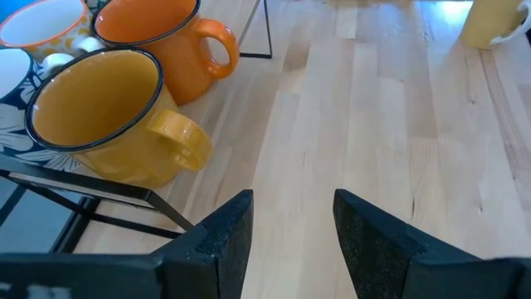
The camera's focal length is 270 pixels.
What's the lateral misalignment of the orange mug at (161,26) relative to the jaws?
[a] 5 inches to the right
[b] 5 inches to the left
Answer: [b] 5 inches to the left
Does the end effector need a leftward or rightward shift to align with the handle at (170,124)?
[a] right
[b] left
Answer: [b] left
How should the TCP move vertically in its camera image, up or down, to point straight at the orange mug at (161,26)?
[a] down
[b] up
Answer: [b] up
In the left-right direction, how far is the blue-patterned mug at (22,74) from the fingers?
[a] 8 inches to the right
[b] 8 inches to the left
Answer: [b] 8 inches to the left
If the hand keeps moving straight where it points, how far until the fingertips are level with the handle at (170,124)?
[a] 3 inches
[b] 4 inches
Answer: [b] 4 inches
Along the approach axis only, how far from the fingertips to the blue-patterned mug at (22,74)?
[a] 5 inches
[b] 2 inches
Answer: [a] 5 inches
What distance separates the orange mug at (161,26) from the camera?
[a] 12 inches
[b] 45 inches
[c] 24 inches
Answer: [a] 12 inches
